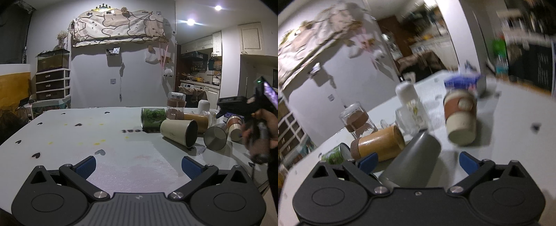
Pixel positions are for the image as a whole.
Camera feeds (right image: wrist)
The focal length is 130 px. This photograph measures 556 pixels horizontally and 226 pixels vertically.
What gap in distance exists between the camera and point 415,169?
17.5cm

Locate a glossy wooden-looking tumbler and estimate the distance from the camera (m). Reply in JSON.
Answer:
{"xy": [380, 144], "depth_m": 0.259}

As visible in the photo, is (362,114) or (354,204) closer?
(354,204)

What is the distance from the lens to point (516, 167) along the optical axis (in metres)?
0.068

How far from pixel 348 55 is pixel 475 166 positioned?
1.223 metres

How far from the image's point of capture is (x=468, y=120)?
0.737 feet

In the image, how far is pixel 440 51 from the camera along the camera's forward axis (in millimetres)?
2053

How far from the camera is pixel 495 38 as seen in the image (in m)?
1.385

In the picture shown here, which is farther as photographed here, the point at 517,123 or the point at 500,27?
the point at 500,27

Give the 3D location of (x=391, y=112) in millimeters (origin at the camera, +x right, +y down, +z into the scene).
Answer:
(-112, -34, 504)

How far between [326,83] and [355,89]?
300mm

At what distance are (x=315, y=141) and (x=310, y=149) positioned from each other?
13.7 cm

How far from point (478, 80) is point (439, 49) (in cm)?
205.0

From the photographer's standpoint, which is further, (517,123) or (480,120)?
(480,120)

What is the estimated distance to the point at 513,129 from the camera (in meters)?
0.225

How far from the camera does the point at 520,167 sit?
6.6 centimetres

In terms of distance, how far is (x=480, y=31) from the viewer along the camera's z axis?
3.913ft

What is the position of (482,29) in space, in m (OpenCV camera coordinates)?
(0.825, -1.201, 1.229)

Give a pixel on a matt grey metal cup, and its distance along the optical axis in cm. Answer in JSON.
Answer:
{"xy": [415, 156], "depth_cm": 19.0}
